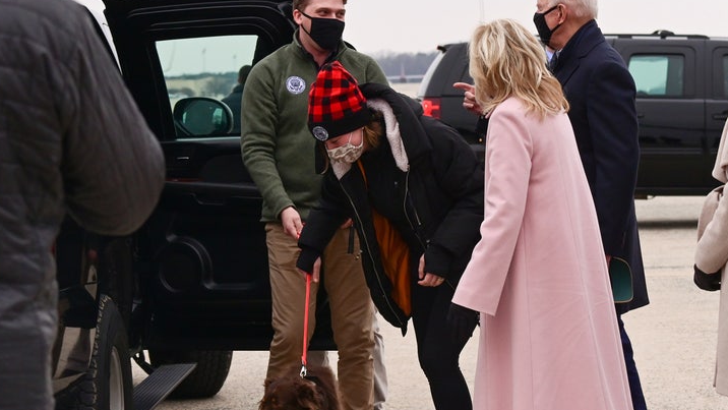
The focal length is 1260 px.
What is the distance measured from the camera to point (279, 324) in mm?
4987

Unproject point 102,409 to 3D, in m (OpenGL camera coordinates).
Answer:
(-0.88, -0.69, -4.22)

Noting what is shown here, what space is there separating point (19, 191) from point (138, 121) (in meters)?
0.28

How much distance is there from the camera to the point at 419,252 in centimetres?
445

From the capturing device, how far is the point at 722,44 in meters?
14.2

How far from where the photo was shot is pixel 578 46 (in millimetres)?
4572

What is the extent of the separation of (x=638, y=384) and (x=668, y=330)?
11.6ft

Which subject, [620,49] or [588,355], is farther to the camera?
[620,49]

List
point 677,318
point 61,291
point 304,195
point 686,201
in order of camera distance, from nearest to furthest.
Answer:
point 61,291 → point 304,195 → point 677,318 → point 686,201

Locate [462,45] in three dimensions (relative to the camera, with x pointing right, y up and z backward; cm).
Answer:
(109, 177, -1399)

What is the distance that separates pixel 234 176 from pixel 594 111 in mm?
1939

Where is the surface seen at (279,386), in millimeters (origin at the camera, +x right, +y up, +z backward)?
(-311, -662, -4603)

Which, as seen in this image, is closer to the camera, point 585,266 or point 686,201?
point 585,266

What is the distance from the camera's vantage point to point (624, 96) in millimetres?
4444

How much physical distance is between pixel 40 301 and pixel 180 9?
3322 millimetres

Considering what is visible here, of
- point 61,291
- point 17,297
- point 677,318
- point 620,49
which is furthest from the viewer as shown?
point 620,49

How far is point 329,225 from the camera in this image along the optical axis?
471 centimetres

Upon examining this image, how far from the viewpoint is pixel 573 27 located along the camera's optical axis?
4.64 m

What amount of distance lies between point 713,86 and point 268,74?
9.93 meters

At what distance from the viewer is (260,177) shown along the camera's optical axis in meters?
4.94

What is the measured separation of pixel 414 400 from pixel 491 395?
7.83 feet

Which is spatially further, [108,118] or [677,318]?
[677,318]

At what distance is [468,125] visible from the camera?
13.7m
